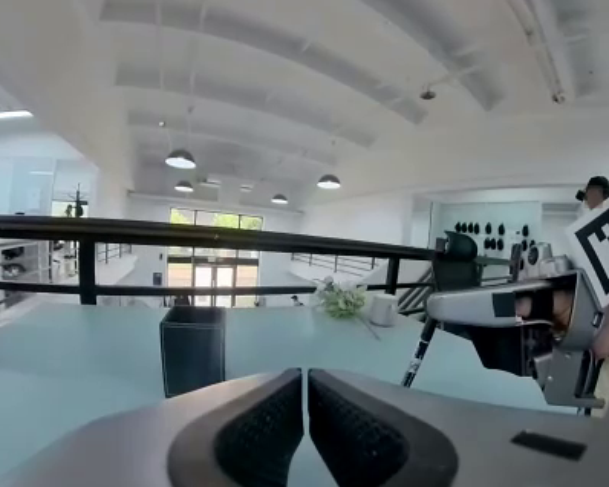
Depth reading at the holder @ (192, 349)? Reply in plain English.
Roughly 0.28 meters from the viewpoint.

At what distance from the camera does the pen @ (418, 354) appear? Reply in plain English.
Its depth is about 0.19 meters.

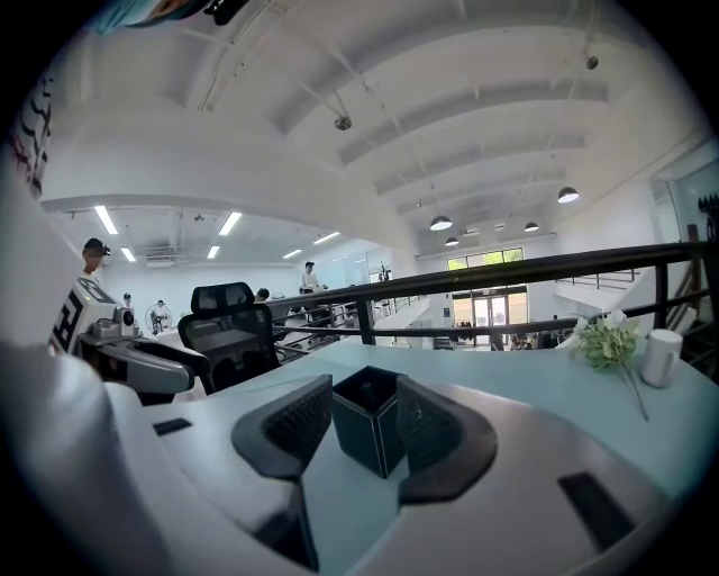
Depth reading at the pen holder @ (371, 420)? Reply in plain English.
Roughly 0.15 meters from the viewpoint.

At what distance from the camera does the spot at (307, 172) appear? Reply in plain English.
Its depth is about 2.59 meters.

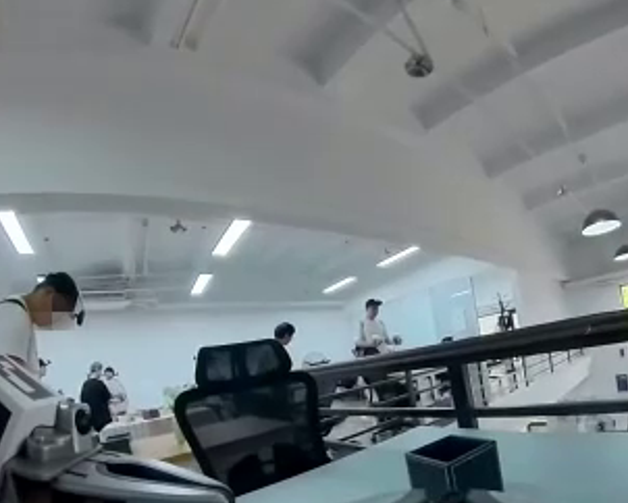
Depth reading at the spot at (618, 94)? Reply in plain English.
Roughly 2.75 meters from the viewpoint.

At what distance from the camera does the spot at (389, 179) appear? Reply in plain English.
Its depth is about 3.47 meters.

